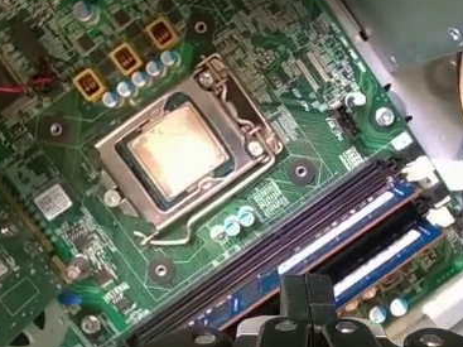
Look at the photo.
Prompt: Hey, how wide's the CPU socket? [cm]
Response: A gripper closing on the CPU socket needs an opening of about 5.1 centimetres.

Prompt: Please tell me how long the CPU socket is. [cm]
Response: The span of the CPU socket along its longest direction is 7.2 centimetres.

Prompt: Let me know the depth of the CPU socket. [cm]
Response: In this image, the depth of the CPU socket is roughly 21.0 centimetres.

